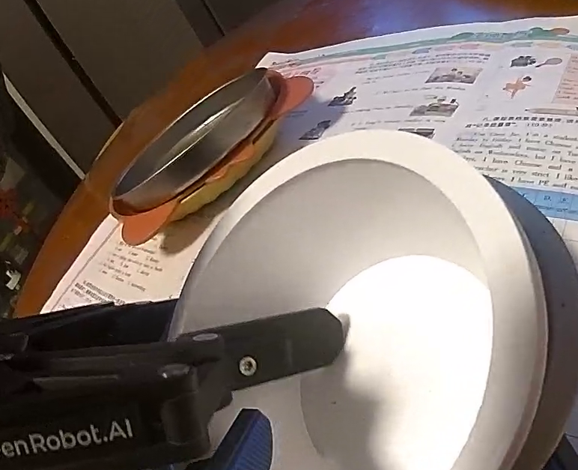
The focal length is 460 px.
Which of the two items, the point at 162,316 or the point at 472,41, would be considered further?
the point at 472,41

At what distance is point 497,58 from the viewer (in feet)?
0.890

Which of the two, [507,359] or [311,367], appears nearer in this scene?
[507,359]

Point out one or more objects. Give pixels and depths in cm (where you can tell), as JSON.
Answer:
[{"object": "dark bowl", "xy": [557, 297]}, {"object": "white bowl", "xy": [401, 223], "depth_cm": 12.8}]

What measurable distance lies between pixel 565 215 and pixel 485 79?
13.5cm

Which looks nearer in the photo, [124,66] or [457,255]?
[457,255]

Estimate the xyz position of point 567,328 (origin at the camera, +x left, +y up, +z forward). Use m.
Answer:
(-0.055, -0.018, 0.079)

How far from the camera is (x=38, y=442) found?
2.95 inches

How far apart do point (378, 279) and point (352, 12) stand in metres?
0.452

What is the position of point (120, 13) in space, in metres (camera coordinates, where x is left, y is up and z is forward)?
(0.442, 0.548, 0.999)

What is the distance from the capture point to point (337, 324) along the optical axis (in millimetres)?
141

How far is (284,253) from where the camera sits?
5.62 inches

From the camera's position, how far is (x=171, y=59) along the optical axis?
3.494 feet

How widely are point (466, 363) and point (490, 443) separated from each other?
0.150 feet

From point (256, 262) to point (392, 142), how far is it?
58 mm

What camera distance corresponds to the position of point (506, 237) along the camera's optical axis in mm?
78

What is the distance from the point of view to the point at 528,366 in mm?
68

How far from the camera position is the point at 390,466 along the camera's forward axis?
11.5 cm
